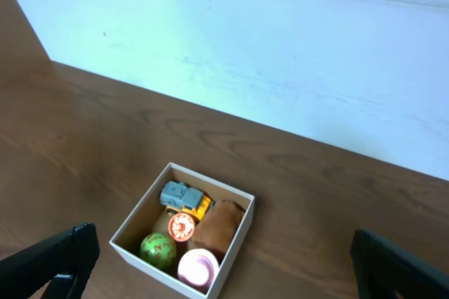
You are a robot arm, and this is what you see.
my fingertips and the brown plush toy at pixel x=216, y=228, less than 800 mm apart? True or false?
true
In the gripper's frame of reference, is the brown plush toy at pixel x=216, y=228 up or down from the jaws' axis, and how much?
252 mm down
